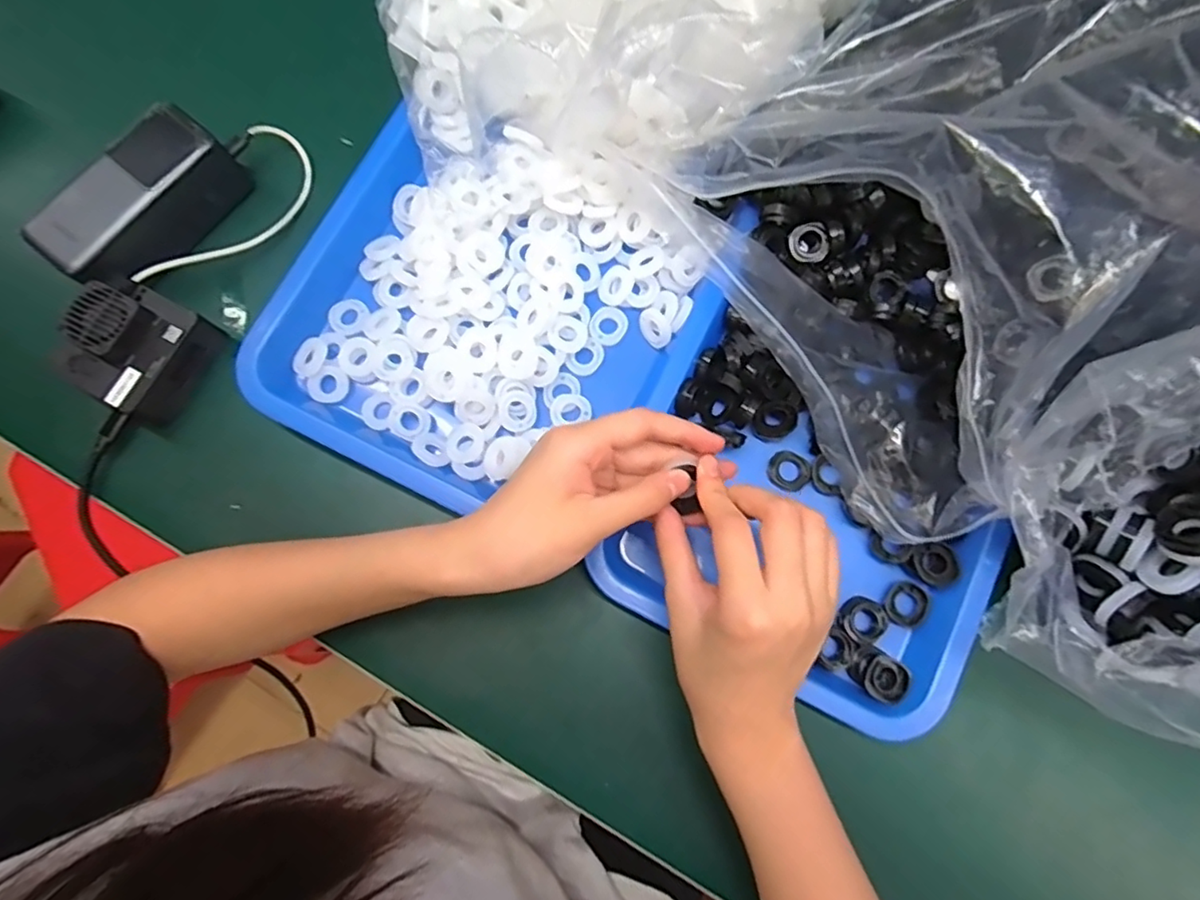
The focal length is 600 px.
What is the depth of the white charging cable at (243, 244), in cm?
41.7
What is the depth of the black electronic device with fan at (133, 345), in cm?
38.0
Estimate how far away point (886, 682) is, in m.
0.340
